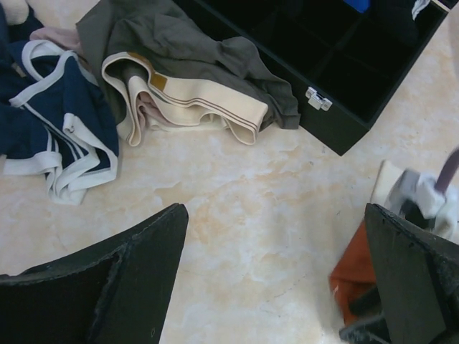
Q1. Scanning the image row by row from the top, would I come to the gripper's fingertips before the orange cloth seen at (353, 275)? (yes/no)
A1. Yes.

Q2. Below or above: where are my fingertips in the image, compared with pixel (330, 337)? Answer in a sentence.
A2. The fingertips appear above pixel (330, 337) in the image.

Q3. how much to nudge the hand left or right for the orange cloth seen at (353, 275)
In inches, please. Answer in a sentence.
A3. To line the gripper up with the orange cloth seen at (353, 275), it needs to move 3.3 inches right.

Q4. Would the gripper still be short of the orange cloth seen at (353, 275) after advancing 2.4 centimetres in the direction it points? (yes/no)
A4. yes

